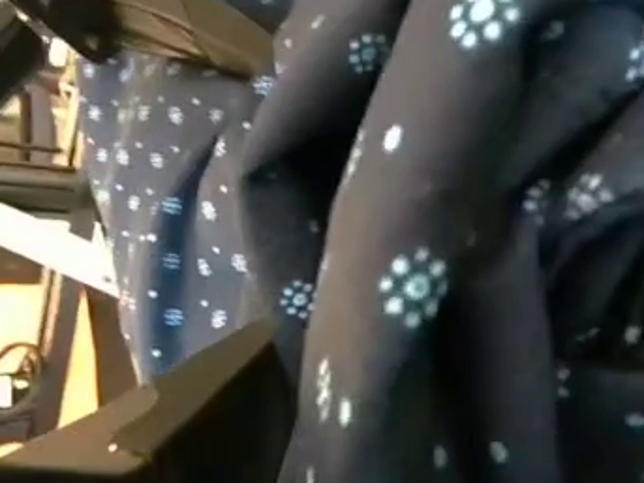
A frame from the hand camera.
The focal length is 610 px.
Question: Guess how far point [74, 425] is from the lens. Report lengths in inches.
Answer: 2.7 inches

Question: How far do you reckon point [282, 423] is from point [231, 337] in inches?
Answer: 0.6 inches

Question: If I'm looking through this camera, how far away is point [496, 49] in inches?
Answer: 2.6 inches

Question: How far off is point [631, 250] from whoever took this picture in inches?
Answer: 2.7 inches

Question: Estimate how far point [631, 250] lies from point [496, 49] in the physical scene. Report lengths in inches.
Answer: 1.1 inches

